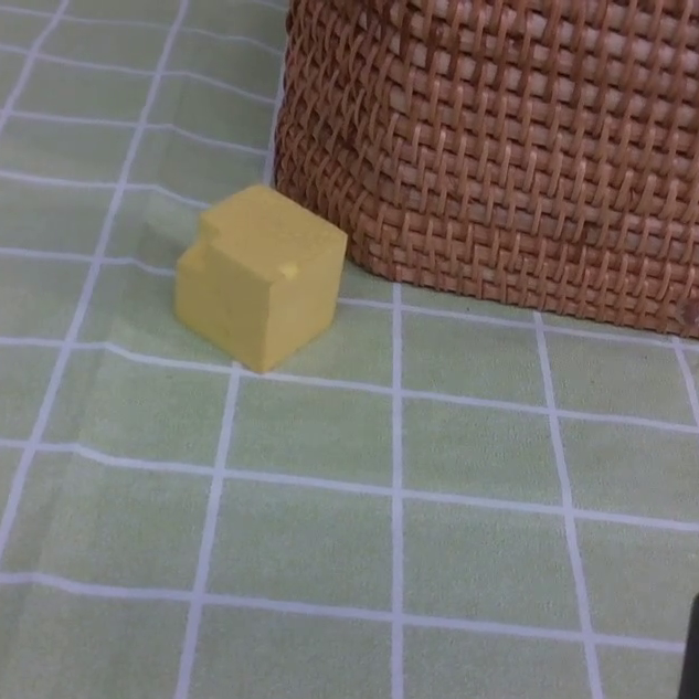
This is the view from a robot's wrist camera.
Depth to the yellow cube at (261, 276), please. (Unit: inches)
11.0
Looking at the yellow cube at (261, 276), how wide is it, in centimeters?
5.0
